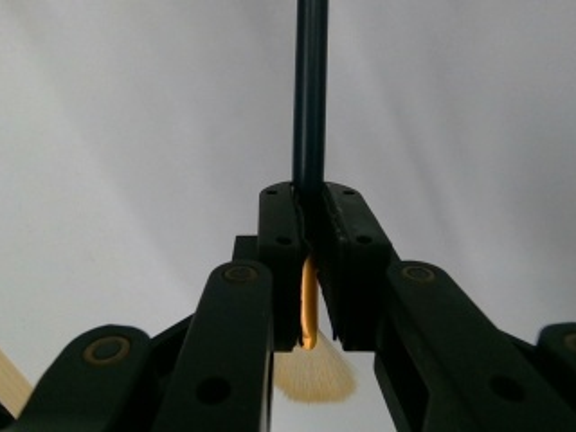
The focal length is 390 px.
### The slim dark-handled brush near (310, 99) and point (441, 35): how much farther off is the second one?
Options: 2.4 inches | 3.9 inches
2.4 inches

### Point (476, 333) and point (481, 285): how much farther off is the second one?
Options: 2.8 inches | 5.0 inches | 15.8 inches | 8.9 inches
5.0 inches

### Point (267, 121) and point (6, 342): how much farther off is the second one?
Options: 10.1 inches | 2.2 inches | 21.7 inches | 4.7 inches
4.7 inches

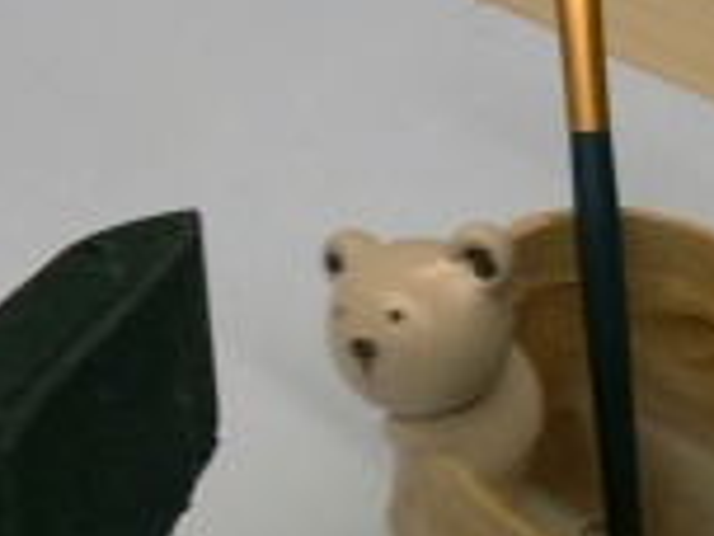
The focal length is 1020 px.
### Point (387, 387) and point (669, 63): how much farther off is the second one?
Options: 8.4 inches | 18.3 inches
8.4 inches

### Point (622, 213) and point (143, 138): how much farther off is the second one?
Options: 12.5 inches | 8.7 inches | 4.2 inches | 6.1 inches
6.1 inches

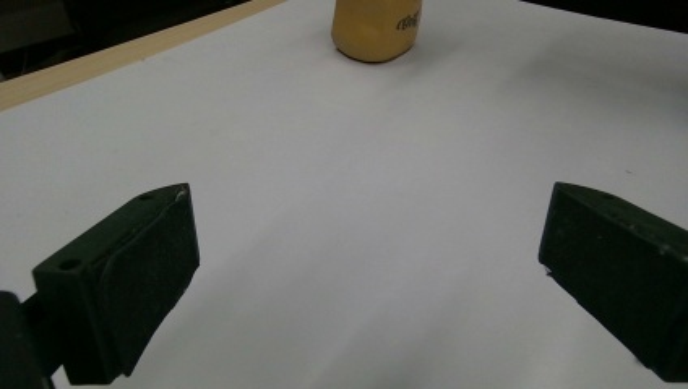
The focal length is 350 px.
### The cup near (377, 29) and point (23, 25): how much farther off is the second one?
Options: 33.0 inches | 140.2 inches | 68.1 inches | 16.0 inches
33.0 inches

### Point (638, 247) and point (21, 54): how much farther off is the second one?
Options: 46.7 inches | 75.0 inches | 193.6 inches | 120.5 inches
46.7 inches

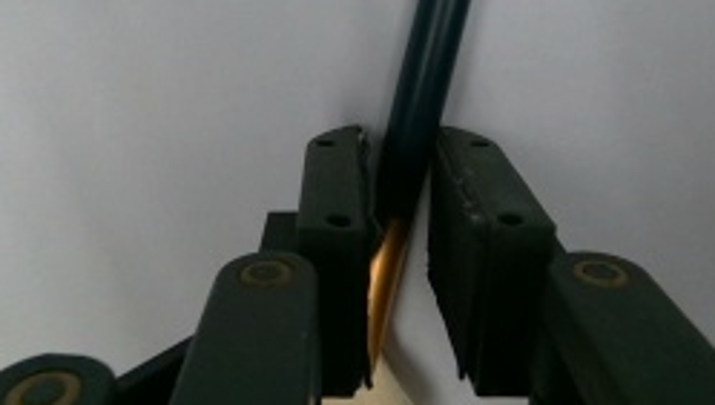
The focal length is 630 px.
### Point (340, 173) and point (136, 294): how much farther off is the second one?
Options: 0.7 inches | 1.5 inches
1.5 inches

